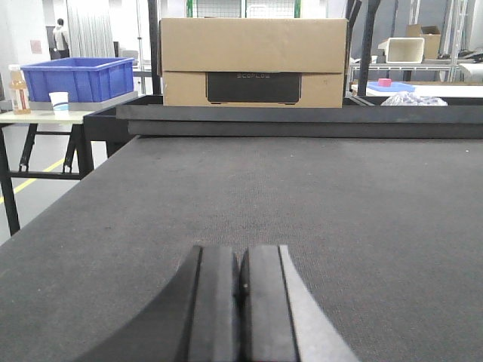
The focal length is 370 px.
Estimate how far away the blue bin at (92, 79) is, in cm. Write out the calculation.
Physical size: about 44.0 cm
Endpoints: (26, 79), (132, 79)
Size in the image = 132 - 26 = 106 px
Depth = focal length * physical size / size in the image = 370 * 44.0 / 106 = 153.6 cm
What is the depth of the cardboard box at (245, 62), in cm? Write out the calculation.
Physical size: about 45.1 cm
Endpoints: (161, 62), (344, 63)
Size in the image = sqrt((344 - 161)^2 + (63 - 62)^2) = 183 px
Depth = focal length * physical size / size in the image = 370 * 45.1 / 183 = 91.2 cm
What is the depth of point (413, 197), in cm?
58.8
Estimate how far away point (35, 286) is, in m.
0.38
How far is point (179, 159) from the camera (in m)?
0.78
